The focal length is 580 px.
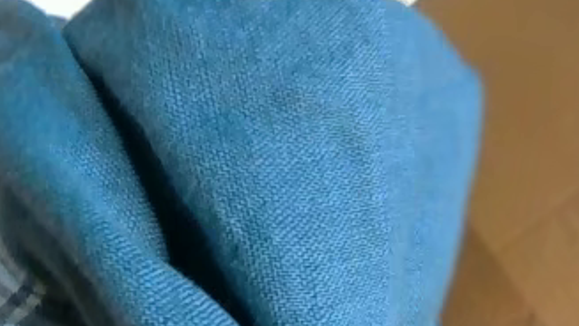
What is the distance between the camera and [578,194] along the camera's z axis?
86.2 cm

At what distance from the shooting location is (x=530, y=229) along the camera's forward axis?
0.914 m

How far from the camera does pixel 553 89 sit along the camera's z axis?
861 millimetres

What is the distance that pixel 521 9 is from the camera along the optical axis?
87.2 cm

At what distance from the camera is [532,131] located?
88.9 centimetres

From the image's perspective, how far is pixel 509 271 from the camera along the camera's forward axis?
3.105ft

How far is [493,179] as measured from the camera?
3.089ft

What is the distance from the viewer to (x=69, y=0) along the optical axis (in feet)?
1.848
